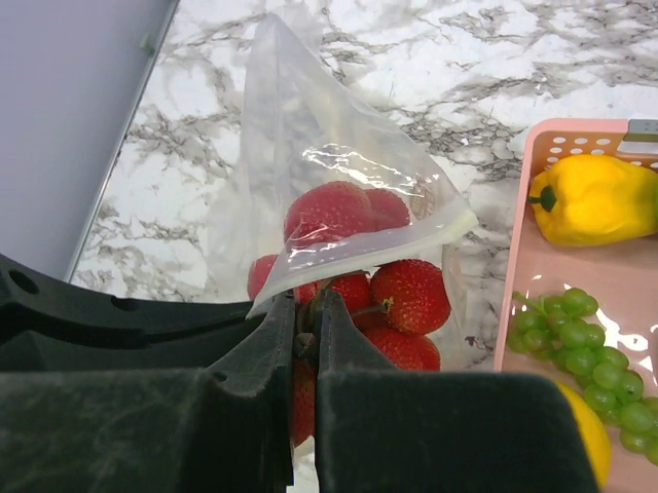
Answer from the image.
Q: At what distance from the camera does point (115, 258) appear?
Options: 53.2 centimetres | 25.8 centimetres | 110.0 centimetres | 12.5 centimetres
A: 53.2 centimetres
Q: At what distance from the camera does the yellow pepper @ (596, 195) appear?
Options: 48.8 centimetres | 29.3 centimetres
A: 29.3 centimetres
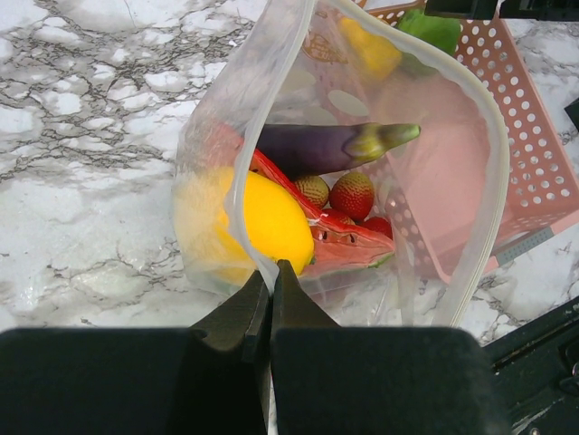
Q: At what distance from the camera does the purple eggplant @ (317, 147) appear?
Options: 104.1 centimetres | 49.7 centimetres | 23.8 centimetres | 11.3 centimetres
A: 23.8 centimetres
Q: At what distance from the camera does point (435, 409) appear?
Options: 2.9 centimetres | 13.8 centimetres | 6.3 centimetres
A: 2.9 centimetres
